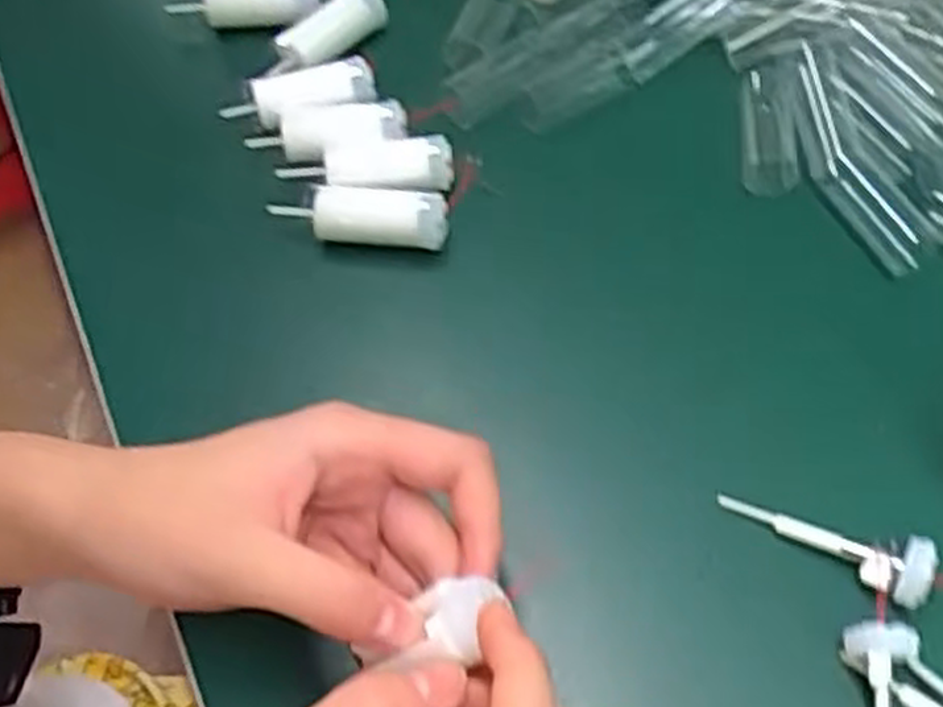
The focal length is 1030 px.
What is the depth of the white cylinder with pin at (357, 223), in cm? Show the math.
Endpoints: (267, 207), (449, 225)
True span ≈ 7.0 cm
Apparent span = √((449 - 267)² + (225 - 207)²) = 183 px
Distance = focal length · true span / apparent span = 1030 · 7.0 / 183 = 39.4 cm
